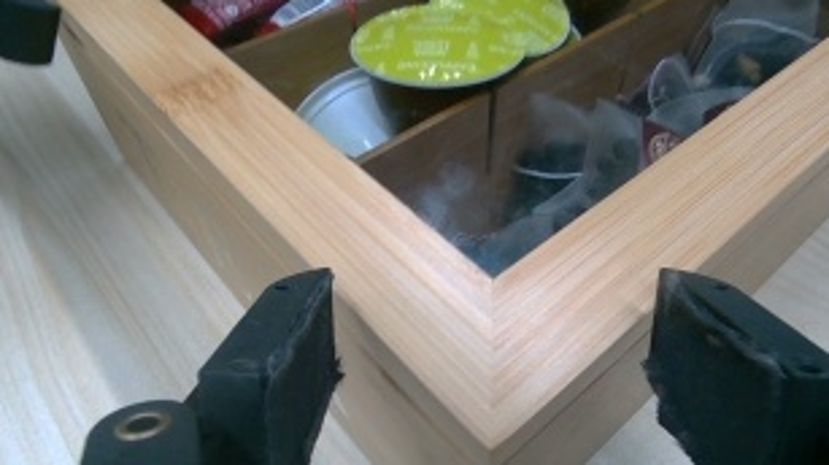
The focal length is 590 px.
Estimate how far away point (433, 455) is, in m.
0.12
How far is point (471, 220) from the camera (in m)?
0.20
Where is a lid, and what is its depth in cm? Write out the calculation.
Pixel: (428, 47)
Endpoints: (352, 47), (519, 47)
Size in the image = 519 − 352 = 167 px
Real size ≈ 5.0 cm
Depth = focal length × real size ÷ size in the image = 590 × 5.0 ÷ 167 = 17.7 cm
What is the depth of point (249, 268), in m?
0.16
